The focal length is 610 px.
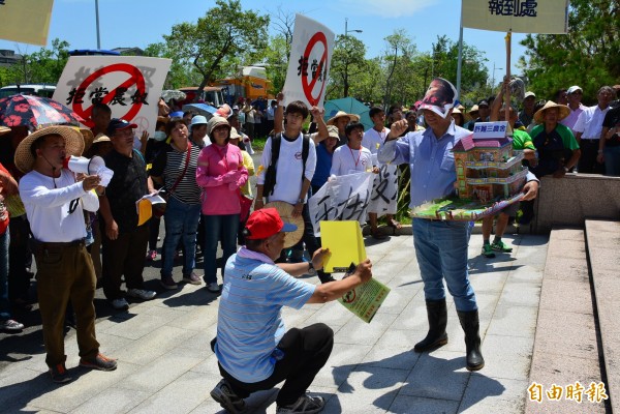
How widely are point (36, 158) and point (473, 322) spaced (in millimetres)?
3328

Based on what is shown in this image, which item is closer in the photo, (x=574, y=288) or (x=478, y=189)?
(x=478, y=189)

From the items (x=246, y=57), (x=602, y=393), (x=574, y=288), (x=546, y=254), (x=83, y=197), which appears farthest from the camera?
(x=246, y=57)

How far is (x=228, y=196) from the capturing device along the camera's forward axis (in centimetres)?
666

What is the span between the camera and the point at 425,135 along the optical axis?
14.9 feet

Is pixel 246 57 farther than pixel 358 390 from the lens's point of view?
Yes

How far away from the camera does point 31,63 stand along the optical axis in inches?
1665

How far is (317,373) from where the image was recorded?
14.1ft

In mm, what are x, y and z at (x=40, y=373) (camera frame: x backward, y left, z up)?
(-4797, 2101, -1295)

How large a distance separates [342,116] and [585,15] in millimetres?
10797

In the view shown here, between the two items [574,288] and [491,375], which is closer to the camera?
[491,375]

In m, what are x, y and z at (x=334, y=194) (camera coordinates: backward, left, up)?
(-7.08, -0.28, 0.15)

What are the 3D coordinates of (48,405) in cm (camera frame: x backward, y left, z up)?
(-426, 182, -137)

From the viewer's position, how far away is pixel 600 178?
804 centimetres

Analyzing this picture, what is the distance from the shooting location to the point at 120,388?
14.7 ft

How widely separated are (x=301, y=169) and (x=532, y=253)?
3.13 metres

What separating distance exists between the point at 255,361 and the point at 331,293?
611 millimetres

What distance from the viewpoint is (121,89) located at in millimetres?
6387

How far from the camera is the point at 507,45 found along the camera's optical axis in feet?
16.1

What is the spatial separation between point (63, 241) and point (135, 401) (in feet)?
4.12

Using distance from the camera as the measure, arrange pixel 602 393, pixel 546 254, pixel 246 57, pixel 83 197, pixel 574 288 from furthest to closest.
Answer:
1. pixel 246 57
2. pixel 546 254
3. pixel 574 288
4. pixel 83 197
5. pixel 602 393

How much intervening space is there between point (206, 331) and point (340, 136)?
14.0ft

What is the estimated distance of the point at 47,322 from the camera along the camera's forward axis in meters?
4.51
